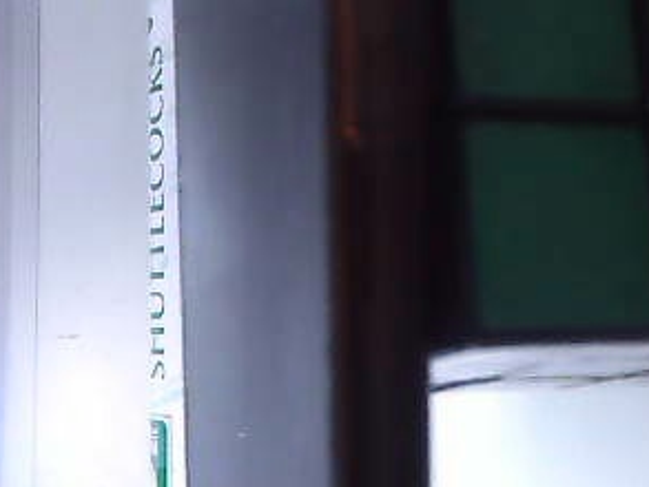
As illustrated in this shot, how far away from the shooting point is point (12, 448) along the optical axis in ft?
2.09

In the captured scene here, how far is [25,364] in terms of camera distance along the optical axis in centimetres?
63.7

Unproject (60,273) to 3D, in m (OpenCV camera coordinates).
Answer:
(-0.168, 0.019, 0.644)

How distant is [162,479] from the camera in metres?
0.56

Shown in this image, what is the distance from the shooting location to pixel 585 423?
17.1 centimetres

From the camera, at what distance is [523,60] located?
0.09 m

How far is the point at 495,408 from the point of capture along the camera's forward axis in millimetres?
203

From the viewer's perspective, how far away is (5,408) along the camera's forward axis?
0.63m

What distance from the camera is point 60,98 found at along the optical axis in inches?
25.19

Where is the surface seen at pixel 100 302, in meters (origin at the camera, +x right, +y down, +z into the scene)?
(-0.145, 0.038, 0.653)

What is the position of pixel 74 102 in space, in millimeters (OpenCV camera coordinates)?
(-158, -89, 643)

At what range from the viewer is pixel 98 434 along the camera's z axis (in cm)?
65.6
